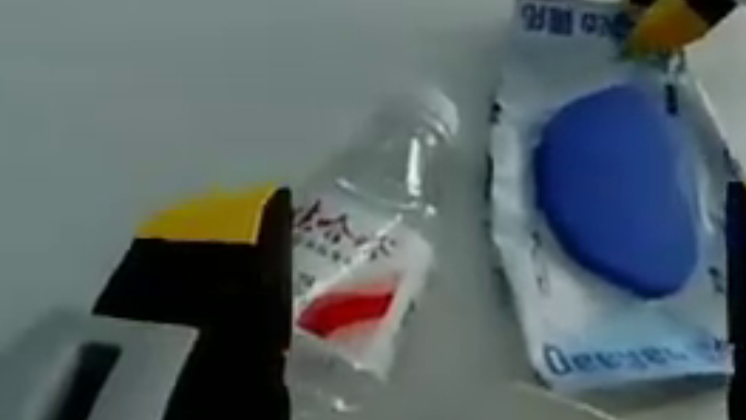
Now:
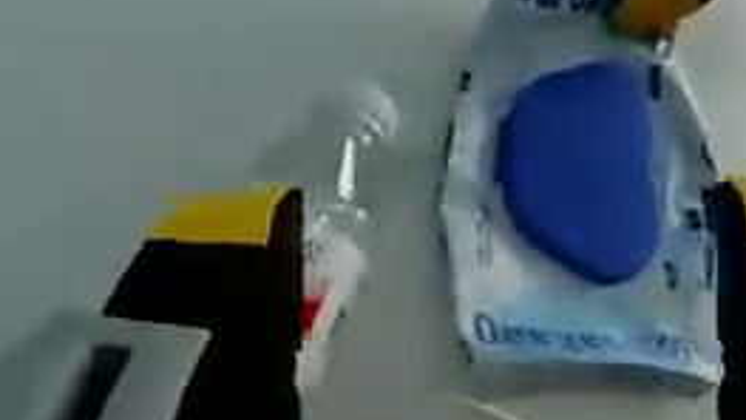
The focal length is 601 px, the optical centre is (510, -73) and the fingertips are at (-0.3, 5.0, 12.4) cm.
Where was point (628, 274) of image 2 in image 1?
[675, 285]
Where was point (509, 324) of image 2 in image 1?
[576, 352]
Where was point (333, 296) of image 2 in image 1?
[404, 289]
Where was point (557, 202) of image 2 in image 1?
[599, 223]
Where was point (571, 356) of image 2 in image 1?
[638, 374]
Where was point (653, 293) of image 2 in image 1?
[700, 300]
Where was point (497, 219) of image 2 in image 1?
[548, 245]
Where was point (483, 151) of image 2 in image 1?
[523, 181]
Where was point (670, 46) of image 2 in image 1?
[682, 63]
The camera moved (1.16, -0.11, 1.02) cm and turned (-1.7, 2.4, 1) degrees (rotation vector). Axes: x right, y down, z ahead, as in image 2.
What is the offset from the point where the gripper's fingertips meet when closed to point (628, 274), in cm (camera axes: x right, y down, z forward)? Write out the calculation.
In image 1: (675, 285)
Lens distortion: too large to triangulate
Estimated depth: about 21.0 cm
Right of the camera: about 4.7 cm
Down from the camera: about 14.0 cm
From the fingertips = (right, down, depth) - fingertips = (4.7, 14.0, 21.0) - (-0.3, 5.0, 12.4) = (5.0, 9.0, 8.6) cm
Between the fingers? no
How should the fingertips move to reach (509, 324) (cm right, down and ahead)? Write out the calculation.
In image 1: (576, 352)
Lens distortion: too large to triangulate
Estimated depth: about 18.4 cm
Right of the camera: about -0.1 cm
Down from the camera: about 14.5 cm
From the fingertips = (right, down, depth) - fingertips = (-0.1, 14.5, 18.4) - (-0.3, 5.0, 12.4) = (0.2, 9.5, 6.0) cm
Between the fingers? no
